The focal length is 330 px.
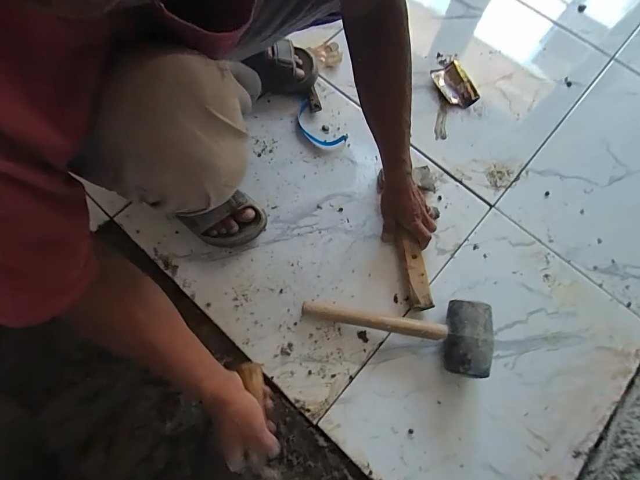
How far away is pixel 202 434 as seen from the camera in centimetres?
48.6

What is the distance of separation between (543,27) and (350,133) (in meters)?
0.570

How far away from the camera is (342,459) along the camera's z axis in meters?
0.500

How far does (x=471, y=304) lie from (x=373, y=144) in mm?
356

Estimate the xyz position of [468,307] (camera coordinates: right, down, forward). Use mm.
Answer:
(227, 103, 503)

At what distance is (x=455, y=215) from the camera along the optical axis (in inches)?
24.70

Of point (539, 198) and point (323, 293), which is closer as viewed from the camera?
point (323, 293)

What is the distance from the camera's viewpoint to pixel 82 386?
505 millimetres

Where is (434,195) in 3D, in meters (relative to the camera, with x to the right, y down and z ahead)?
(0.222, -0.087, 0.642)

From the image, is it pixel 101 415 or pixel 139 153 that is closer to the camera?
pixel 139 153

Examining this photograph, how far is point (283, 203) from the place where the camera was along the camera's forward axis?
623mm

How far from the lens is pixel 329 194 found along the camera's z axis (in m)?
0.630

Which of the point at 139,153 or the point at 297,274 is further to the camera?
the point at 297,274

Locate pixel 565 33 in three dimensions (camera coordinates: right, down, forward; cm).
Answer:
(59.3, -49.8, 79.4)

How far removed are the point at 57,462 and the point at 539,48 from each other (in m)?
1.186

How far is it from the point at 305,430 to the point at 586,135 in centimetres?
86.2

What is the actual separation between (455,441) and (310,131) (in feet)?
1.973

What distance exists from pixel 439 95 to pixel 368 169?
0.787 ft

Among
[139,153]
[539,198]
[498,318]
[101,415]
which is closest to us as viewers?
[139,153]

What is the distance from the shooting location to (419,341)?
54.8 centimetres

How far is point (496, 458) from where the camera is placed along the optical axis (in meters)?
0.503

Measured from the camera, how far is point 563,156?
0.769 meters

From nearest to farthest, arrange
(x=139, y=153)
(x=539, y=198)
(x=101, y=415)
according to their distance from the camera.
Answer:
(x=139, y=153) → (x=101, y=415) → (x=539, y=198)
